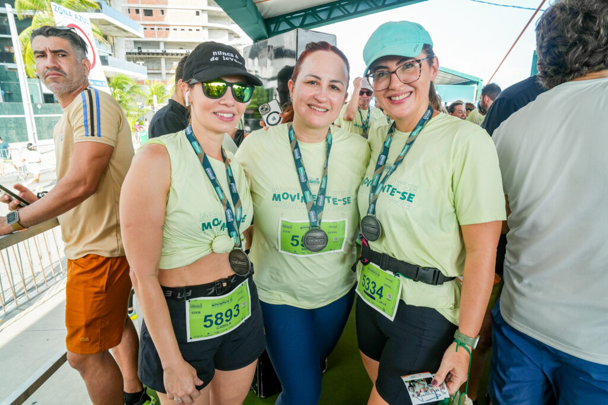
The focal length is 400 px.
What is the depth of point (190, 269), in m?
0.889
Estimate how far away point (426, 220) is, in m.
0.908
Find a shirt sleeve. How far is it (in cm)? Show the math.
Location: (477, 180)
Endpoints: (474, 131), (481, 223)
Apparent span = √((481 - 474)² + (223 - 131)²) = 92 px
Physical span ≈ 19.4 cm
Distance from the camera = focal length × physical span / apparent span = 400 × 19.4 / 92 = 84.3 cm
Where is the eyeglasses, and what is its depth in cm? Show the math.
Location: (401, 73)
Endpoints: (370, 82), (432, 58)
Apparent span = √((432 - 370)² + (82 - 58)²) = 66 px
Physical span ≈ 16.0 cm
Distance from the camera = focal length × physical span / apparent span = 400 × 16.0 / 66 = 97.0 cm
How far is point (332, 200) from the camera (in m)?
1.092
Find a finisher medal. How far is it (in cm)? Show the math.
Location: (229, 210)
Endpoints: (190, 126), (247, 274)
Apparent span = √((247 - 190)² + (274 - 126)²) = 159 px
Physical span ≈ 37.1 cm
Distance from the camera = focal length × physical span / apparent span = 400 × 37.1 / 159 = 93.3 cm
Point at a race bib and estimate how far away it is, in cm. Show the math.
Location: (301, 228)
Endpoints: (278, 238), (347, 233)
Apparent span = √((347 - 278)² + (238 - 233)²) = 69 px
Physical span ≈ 18.6 cm
Distance from the camera = focal length × physical span / apparent span = 400 × 18.6 / 69 = 107.8 cm
